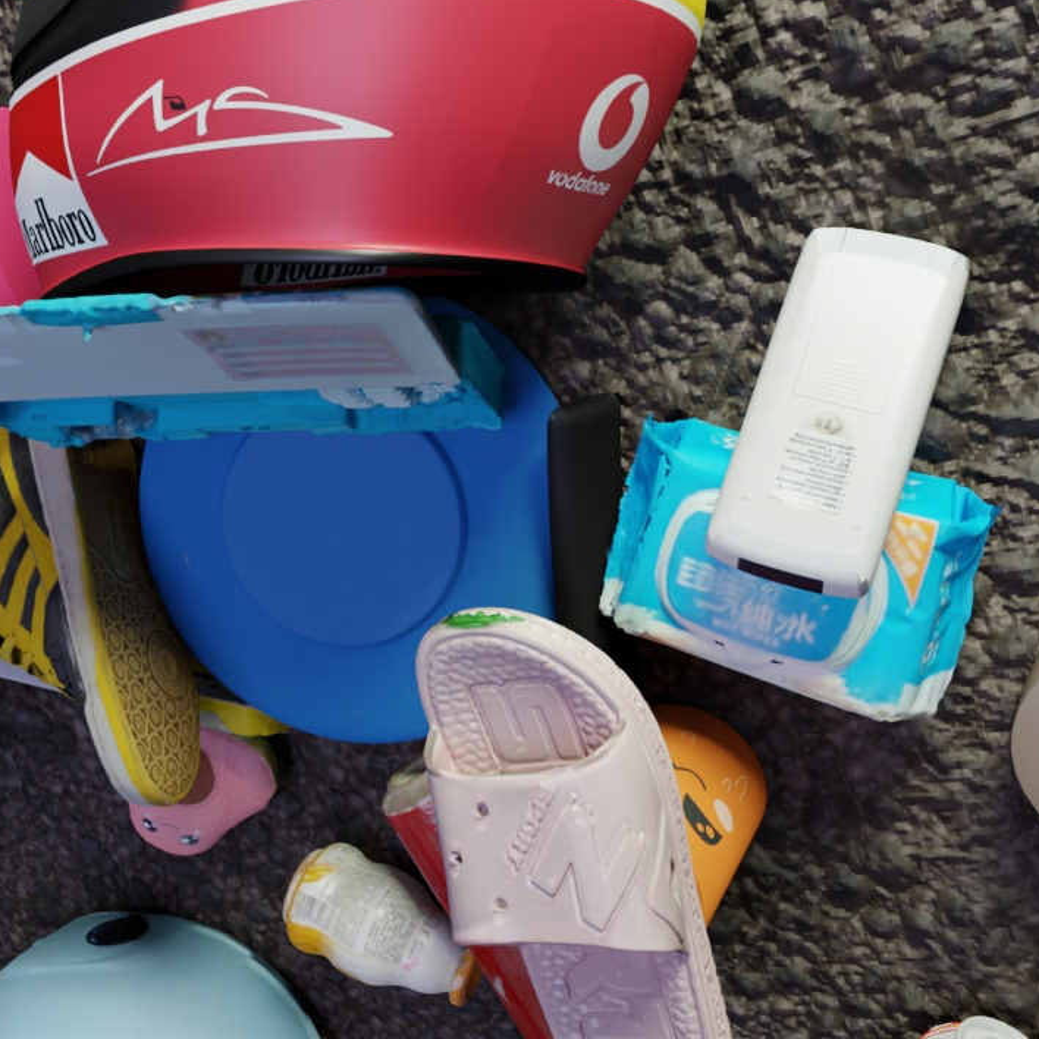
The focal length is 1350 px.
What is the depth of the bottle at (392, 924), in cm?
72.3
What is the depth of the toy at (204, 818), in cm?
76.8
